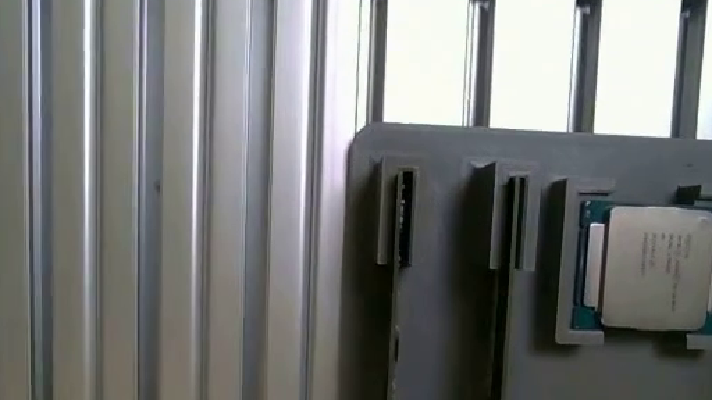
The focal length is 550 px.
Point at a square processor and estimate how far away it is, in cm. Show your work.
Location: (652, 260)
Edge pixels: (648, 330), (654, 207)
Size in the image = √((654 − 648)² + (330 − 207)²) = 123 px
Physical size ≈ 4.3 cm
Depth = focal length × physical size ÷ size in the image = 550 × 4.3 ÷ 123 = 19.2 cm
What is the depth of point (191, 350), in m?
0.209
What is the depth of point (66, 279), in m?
0.205
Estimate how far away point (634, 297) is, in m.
0.188
